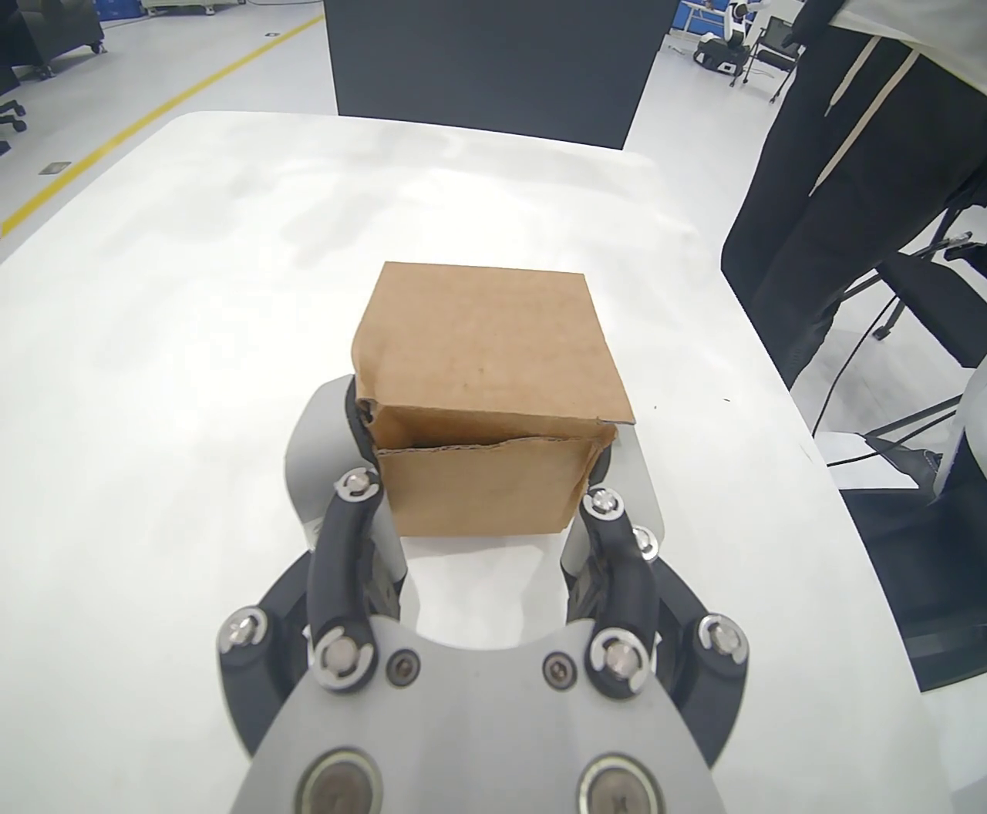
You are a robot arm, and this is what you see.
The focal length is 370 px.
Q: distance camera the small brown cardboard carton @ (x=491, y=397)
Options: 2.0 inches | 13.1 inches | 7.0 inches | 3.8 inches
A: 3.8 inches
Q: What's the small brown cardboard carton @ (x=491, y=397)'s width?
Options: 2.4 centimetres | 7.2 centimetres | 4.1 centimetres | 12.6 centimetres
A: 7.2 centimetres
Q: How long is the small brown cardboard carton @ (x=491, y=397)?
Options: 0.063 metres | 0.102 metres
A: 0.102 metres
